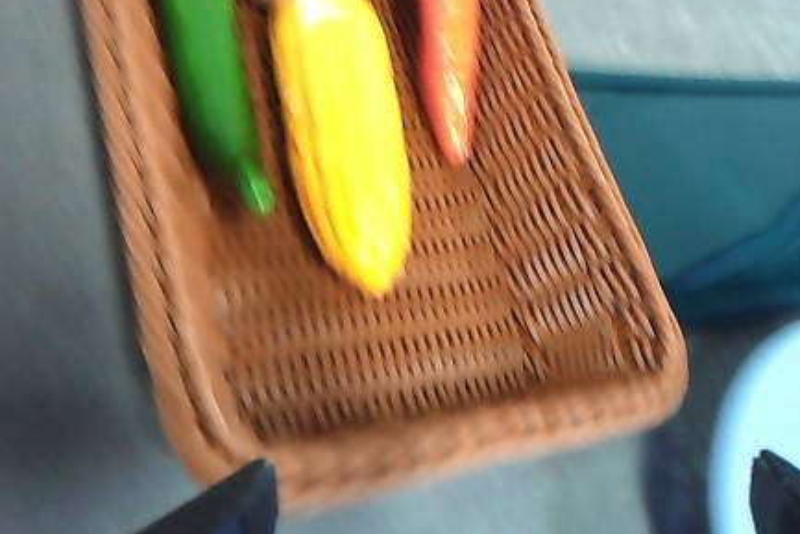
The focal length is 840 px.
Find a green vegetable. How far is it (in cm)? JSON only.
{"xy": [209, 37], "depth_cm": 33.6}
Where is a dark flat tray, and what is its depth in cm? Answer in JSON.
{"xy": [743, 185], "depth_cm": 50.9}
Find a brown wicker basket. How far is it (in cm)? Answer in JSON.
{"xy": [468, 368], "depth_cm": 35.1}
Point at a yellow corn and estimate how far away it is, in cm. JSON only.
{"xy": [340, 137], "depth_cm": 32.1}
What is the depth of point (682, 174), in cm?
48.8
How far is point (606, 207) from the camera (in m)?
0.358
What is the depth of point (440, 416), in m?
0.330
